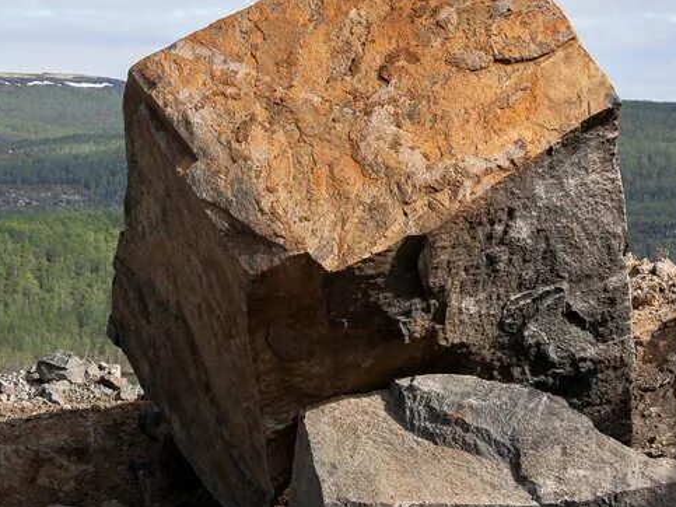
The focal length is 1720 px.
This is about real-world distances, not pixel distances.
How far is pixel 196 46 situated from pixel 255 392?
2220 mm

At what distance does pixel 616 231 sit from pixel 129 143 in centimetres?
324

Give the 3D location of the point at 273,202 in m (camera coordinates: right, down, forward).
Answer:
(-0.37, -0.29, 9.85)

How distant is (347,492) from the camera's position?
9.21 meters

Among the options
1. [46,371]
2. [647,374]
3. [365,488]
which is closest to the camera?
[365,488]

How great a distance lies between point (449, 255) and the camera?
10108 mm

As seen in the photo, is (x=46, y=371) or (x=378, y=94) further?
(x=46, y=371)

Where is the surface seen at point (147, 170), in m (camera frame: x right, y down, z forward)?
(-1.23, -0.54, 11.06)

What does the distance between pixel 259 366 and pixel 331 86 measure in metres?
1.82

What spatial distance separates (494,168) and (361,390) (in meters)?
1.53

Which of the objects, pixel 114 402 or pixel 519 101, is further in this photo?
pixel 114 402

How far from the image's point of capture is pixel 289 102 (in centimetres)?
1045

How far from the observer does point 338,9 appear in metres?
11.0

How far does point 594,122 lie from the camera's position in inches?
410

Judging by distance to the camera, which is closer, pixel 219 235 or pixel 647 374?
pixel 219 235

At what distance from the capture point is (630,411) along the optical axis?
1095 centimetres

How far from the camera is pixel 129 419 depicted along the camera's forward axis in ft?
45.0

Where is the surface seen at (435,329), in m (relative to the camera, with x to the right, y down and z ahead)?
(0.57, 0.45, 10.20)

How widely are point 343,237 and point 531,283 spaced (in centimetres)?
127

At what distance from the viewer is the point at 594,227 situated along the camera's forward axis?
34.4 feet

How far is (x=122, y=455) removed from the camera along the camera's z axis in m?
13.3

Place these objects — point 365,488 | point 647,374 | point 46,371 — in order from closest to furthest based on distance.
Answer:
point 365,488 < point 647,374 < point 46,371

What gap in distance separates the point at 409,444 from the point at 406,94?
224 cm
